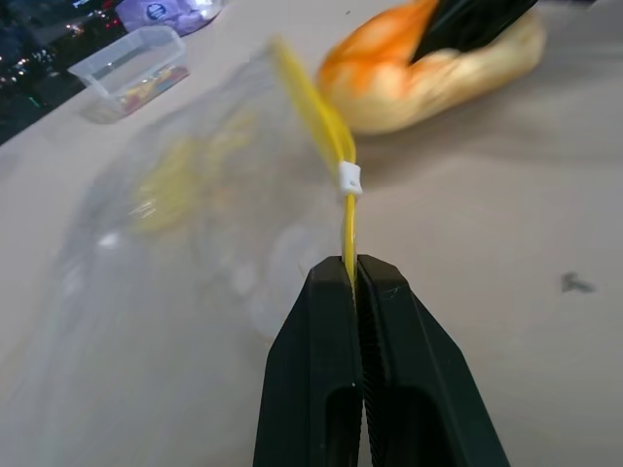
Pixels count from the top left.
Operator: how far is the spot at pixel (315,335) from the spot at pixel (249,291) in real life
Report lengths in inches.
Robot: Roughly 4.1 in
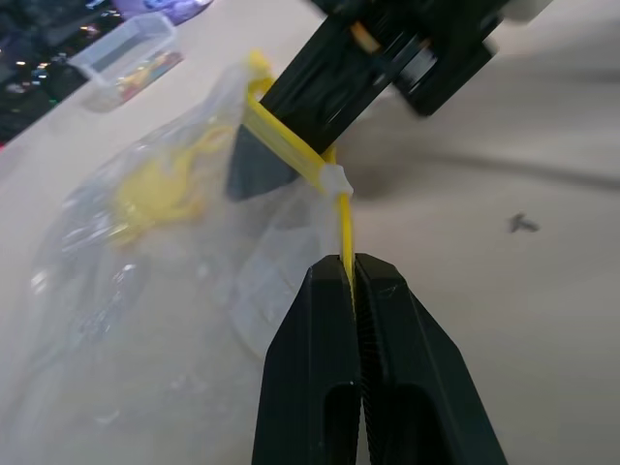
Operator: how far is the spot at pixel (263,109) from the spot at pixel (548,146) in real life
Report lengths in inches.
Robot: Roughly 4.2 in
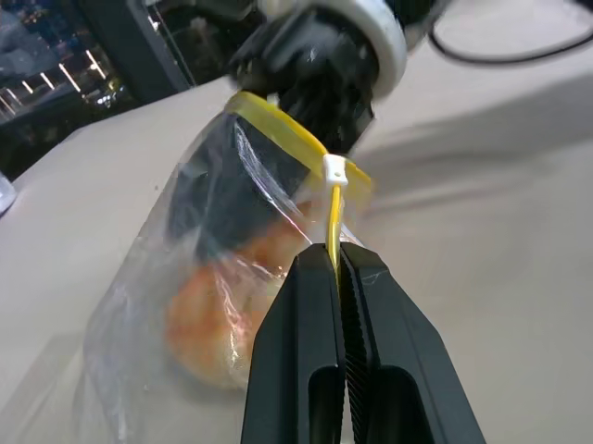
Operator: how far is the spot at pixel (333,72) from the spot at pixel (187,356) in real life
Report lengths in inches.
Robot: Roughly 5.4 in
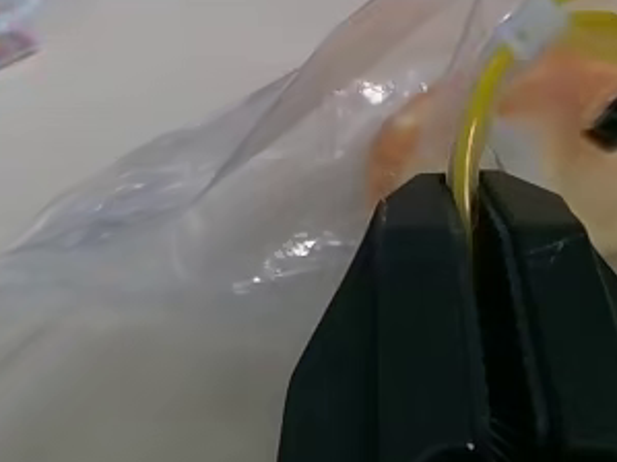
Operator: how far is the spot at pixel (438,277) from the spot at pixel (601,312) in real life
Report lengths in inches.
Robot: Roughly 0.6 in
